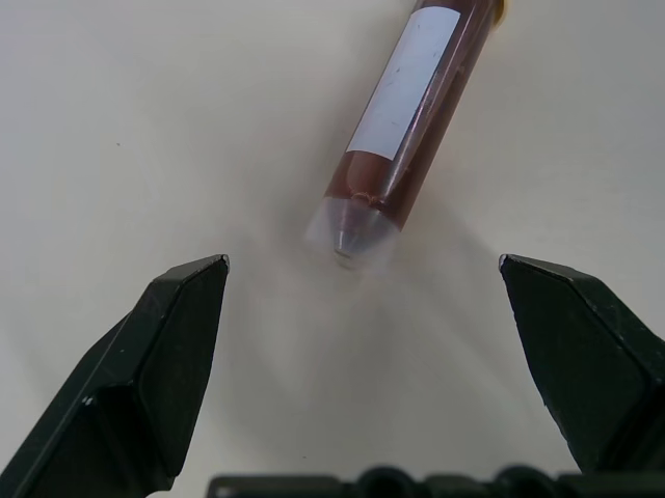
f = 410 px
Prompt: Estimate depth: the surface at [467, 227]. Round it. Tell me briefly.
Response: The surface at [467, 227] is at a depth of 14 centimetres.

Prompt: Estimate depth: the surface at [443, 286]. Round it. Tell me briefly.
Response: The surface at [443, 286] is at a depth of 14 centimetres.

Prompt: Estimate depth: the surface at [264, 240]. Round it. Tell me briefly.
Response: The surface at [264, 240] is at a depth of 15 centimetres.

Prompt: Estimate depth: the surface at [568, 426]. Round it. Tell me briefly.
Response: The surface at [568, 426] is at a depth of 8 centimetres.

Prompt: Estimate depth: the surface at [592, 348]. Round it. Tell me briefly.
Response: The surface at [592, 348] is at a depth of 7 centimetres.

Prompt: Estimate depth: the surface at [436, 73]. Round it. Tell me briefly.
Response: The surface at [436, 73] is at a depth of 12 centimetres.

